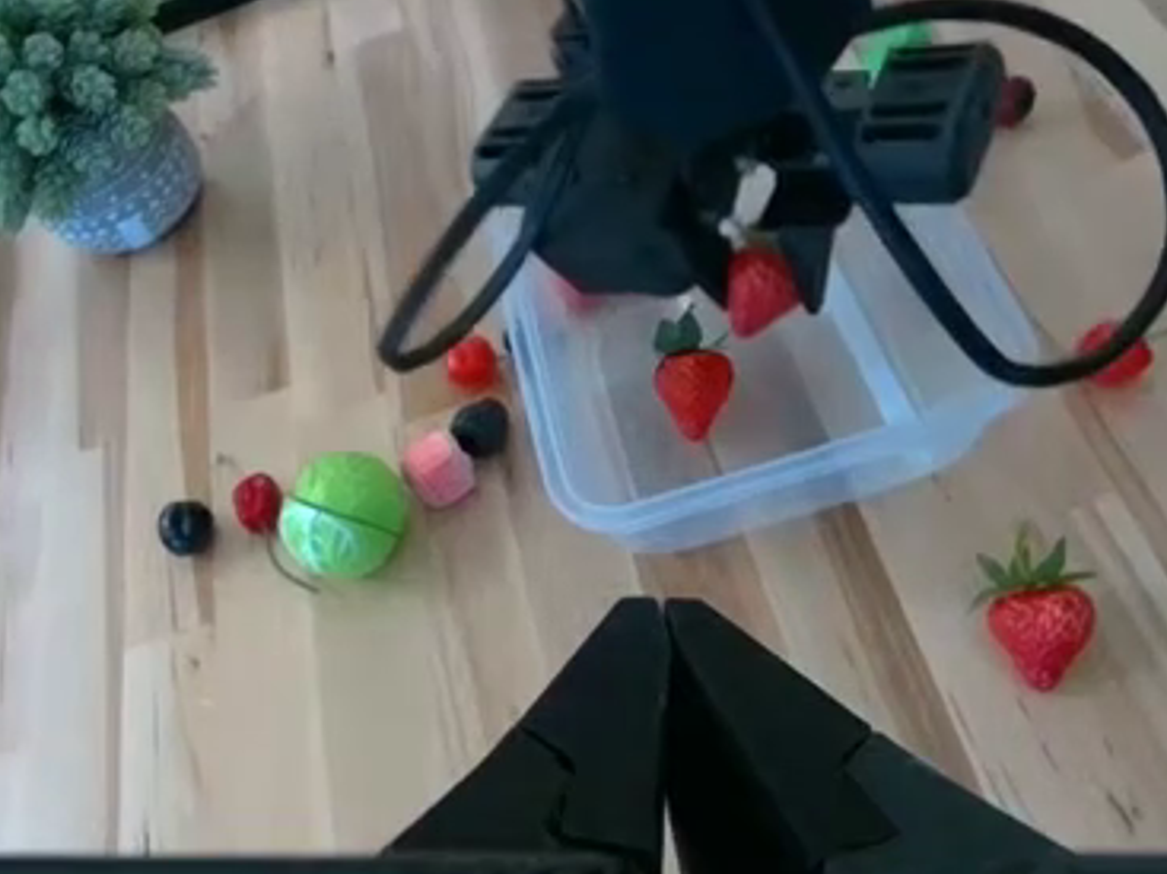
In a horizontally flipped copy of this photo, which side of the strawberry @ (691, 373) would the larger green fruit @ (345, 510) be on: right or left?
right
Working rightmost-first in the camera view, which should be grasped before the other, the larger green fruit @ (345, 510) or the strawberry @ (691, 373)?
the strawberry
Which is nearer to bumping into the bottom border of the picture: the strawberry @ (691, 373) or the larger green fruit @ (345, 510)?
the larger green fruit
